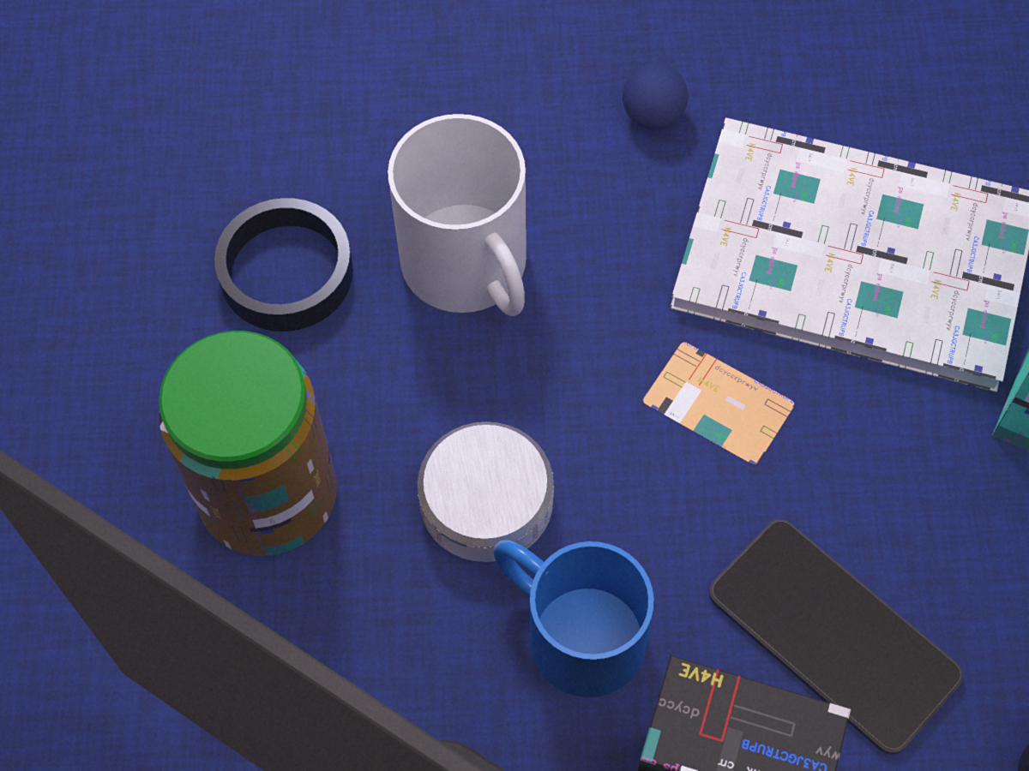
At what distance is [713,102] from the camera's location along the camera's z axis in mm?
1222

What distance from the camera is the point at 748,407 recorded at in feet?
3.65

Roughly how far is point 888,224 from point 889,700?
331 millimetres

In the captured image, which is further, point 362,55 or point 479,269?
point 362,55

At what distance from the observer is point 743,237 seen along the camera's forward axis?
115.2 cm

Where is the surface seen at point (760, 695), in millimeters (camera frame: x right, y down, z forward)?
(125, 158, 864)

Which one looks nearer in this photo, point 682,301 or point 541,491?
point 541,491

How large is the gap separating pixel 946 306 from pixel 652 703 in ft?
1.10

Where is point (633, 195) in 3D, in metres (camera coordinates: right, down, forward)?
(0.083, -0.133, 1.187)

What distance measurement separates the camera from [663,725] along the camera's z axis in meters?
0.86

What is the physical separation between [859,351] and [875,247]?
0.08 meters

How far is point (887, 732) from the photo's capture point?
100.7 centimetres

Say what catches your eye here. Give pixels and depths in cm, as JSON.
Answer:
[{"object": "jar", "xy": [249, 442], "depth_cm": 94.4}, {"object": "mug", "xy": [456, 191], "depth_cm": 116.5}]

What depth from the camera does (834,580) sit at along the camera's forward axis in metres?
1.05

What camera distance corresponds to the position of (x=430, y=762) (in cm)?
60.2

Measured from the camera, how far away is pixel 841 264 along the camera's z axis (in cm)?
114.1

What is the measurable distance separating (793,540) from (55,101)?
2.020 ft

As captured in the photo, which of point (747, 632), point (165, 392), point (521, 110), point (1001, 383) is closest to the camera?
point (165, 392)
